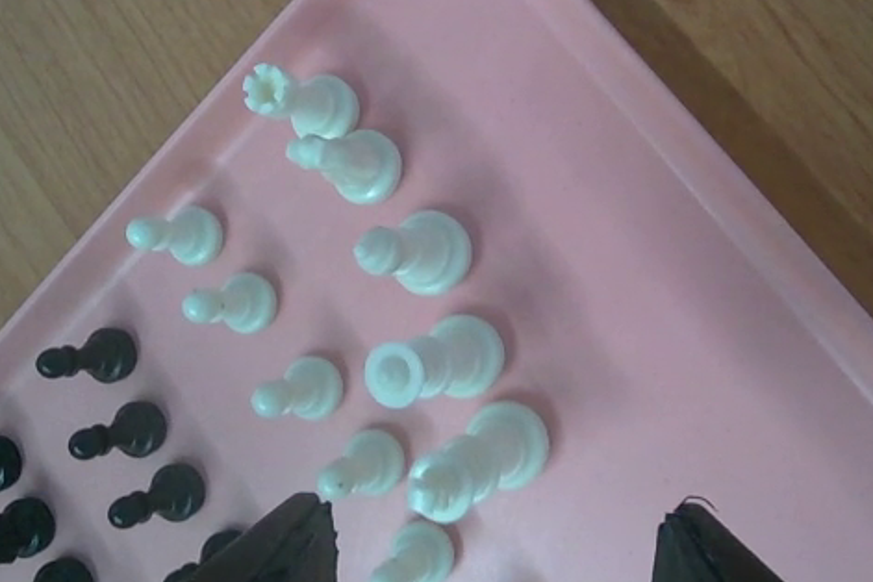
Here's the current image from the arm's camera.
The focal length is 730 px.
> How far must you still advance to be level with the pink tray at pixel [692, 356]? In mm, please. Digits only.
60
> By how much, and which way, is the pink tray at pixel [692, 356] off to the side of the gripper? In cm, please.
right by 4.0
